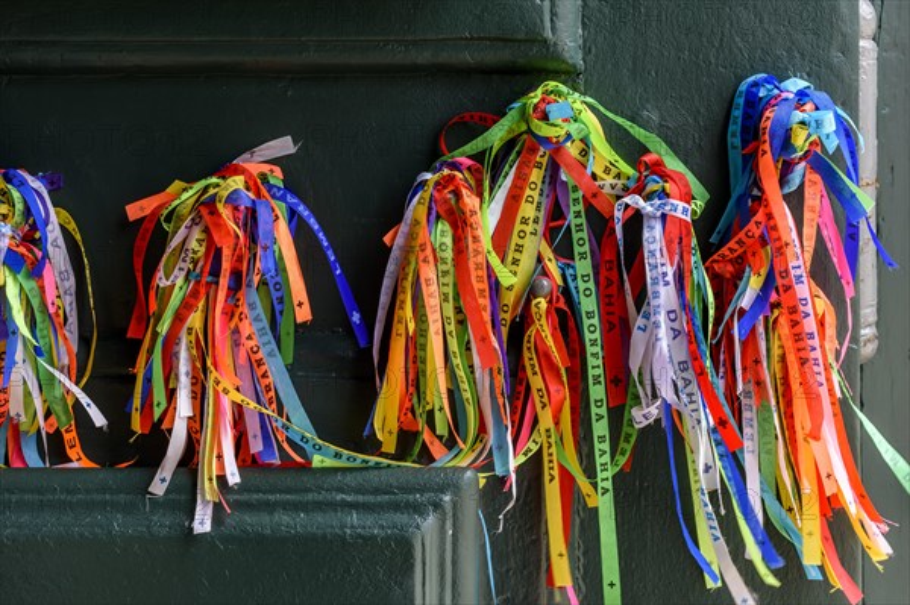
In real life, the small ribbon bundle near [225, 323] is about 9.1 inches long.
Side to side, the width of the small ribbon bundle near [225, 323] is about 5.7 inches.
